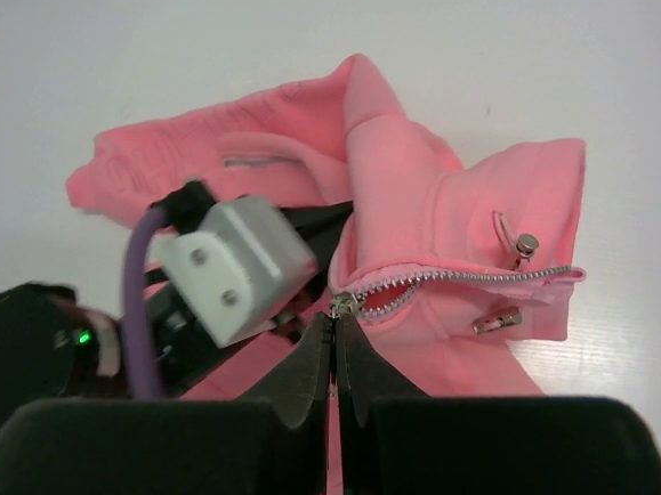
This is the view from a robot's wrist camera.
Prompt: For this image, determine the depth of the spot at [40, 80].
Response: The depth at the spot at [40, 80] is 66.0 centimetres.

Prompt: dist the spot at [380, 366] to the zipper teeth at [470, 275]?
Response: Measured in 3D, the distance from the spot at [380, 366] to the zipper teeth at [470, 275] is 14.0 centimetres.

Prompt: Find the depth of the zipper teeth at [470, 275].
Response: Along the camera's viewing axis, the zipper teeth at [470, 275] is 22.2 centimetres out.

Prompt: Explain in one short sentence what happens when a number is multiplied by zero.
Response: Any number multiplied by zero gives zero.

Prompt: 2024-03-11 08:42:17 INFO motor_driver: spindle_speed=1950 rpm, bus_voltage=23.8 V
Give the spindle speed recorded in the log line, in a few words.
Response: 1950 rpm

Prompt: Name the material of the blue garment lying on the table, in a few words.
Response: The garment is pink, not blue.

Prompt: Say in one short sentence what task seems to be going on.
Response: Robot grippers seem to be handling a zipper on a piece of clothing.

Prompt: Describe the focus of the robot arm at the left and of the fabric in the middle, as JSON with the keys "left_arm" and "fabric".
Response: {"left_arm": "blurry", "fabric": "mostly sharp"}

